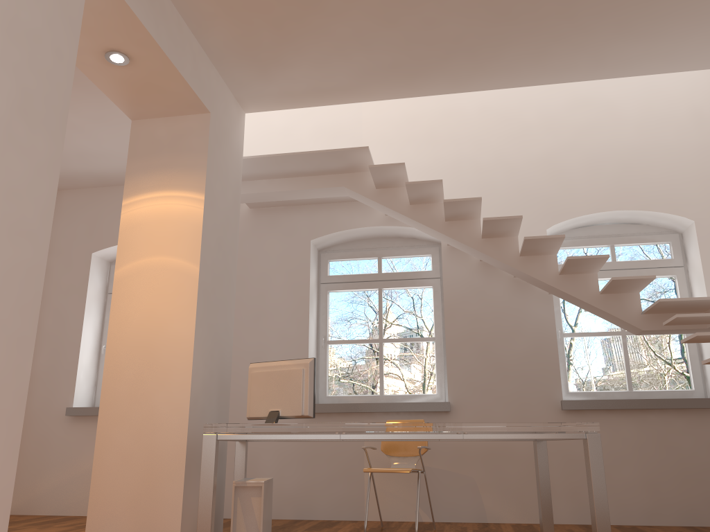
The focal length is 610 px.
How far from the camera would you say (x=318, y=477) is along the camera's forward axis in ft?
18.2

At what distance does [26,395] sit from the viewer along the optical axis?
8.11 feet

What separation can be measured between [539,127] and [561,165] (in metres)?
0.47

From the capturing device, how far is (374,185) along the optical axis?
18.1 ft

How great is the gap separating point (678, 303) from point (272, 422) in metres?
3.00

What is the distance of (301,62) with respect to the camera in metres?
4.62

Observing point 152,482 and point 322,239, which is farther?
point 322,239

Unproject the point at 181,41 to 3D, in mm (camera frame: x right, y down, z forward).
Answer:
(-1158, -1500, 4099)

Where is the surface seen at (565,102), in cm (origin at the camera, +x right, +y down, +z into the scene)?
(210, -164, 615)

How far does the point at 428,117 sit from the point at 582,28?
227cm

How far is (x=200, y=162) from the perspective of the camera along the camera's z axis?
14.6ft

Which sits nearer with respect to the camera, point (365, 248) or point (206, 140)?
point (206, 140)

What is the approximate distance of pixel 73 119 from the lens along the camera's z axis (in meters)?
5.41

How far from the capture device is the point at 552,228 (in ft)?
19.4

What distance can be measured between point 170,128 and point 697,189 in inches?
184

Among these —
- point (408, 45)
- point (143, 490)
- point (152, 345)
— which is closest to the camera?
point (143, 490)

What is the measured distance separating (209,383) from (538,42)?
11.0 feet

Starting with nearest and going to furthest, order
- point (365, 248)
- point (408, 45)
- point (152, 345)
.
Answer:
point (152, 345), point (408, 45), point (365, 248)

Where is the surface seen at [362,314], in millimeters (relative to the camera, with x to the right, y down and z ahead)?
(96, 632, 8069)

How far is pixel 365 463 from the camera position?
5506 millimetres

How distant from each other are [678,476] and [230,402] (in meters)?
3.96

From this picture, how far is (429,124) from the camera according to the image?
20.8 feet

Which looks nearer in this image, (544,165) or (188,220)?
(188,220)
